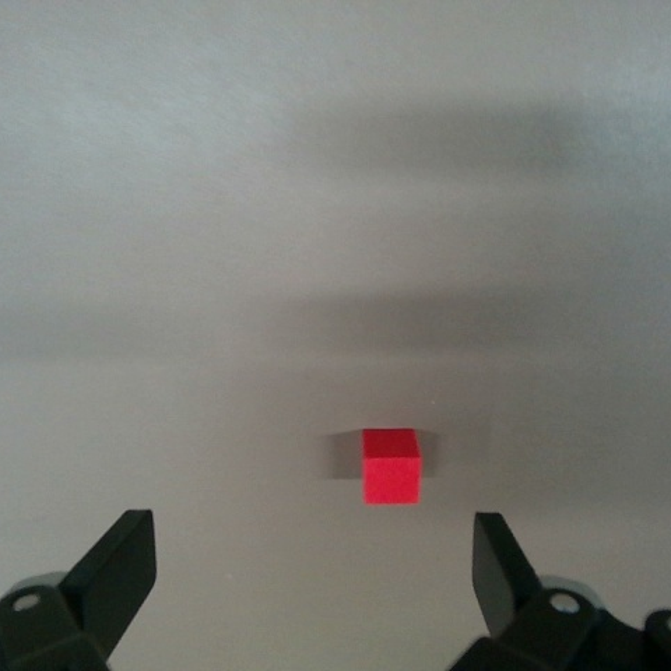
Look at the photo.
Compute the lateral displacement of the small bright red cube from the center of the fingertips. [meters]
Close to 0.036 meters right.
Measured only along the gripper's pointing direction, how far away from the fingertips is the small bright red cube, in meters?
About 0.159 meters along the axis.
